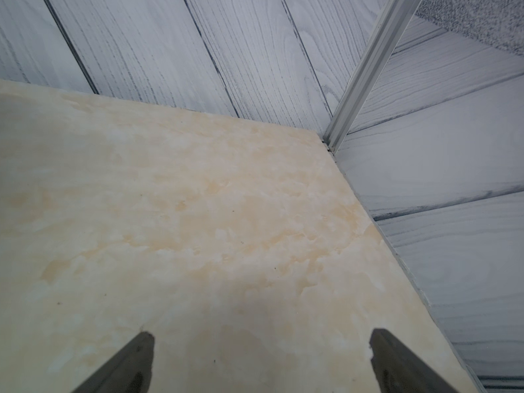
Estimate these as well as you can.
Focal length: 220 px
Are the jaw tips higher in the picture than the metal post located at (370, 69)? No.
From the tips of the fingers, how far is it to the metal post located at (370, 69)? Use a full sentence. The Euclidean distance from the gripper fingertips to the metal post located at (370, 69) is 433 mm.
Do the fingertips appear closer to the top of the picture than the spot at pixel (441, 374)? Yes.
